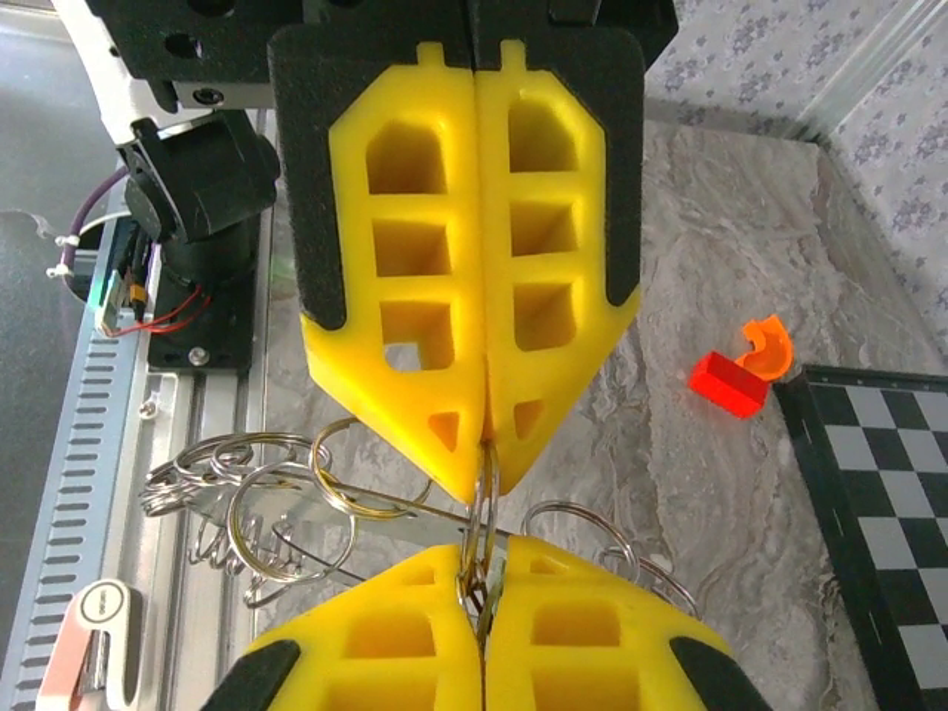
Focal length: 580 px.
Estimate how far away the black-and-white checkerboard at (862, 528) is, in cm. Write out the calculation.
Real span ≈ 24.2 cm
Opposite edges: (862, 372), (862, 655)
Span in pixels = 655 - 372 = 283 px
Distance from the camera = focal length × real span / span in pixels = 580 × 24.2 / 283 = 49.6 cm
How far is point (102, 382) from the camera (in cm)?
40.4
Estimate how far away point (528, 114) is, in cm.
8.5
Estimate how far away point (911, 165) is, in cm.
70.7
